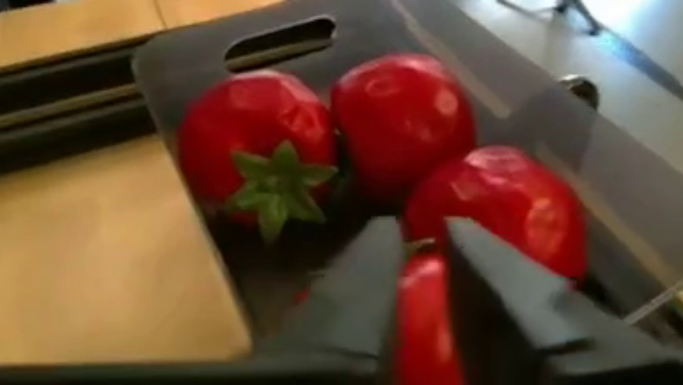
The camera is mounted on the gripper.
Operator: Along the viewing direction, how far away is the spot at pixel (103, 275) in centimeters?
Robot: 26.2 cm
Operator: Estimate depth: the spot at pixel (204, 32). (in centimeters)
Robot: 27.1 cm
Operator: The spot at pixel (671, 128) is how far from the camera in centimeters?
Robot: 158.4 cm
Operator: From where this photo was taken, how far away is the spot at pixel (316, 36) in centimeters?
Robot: 30.8 cm
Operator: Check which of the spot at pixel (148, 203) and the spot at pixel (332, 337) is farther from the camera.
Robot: the spot at pixel (148, 203)
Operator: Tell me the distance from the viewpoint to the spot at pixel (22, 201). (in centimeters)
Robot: 29.6 cm
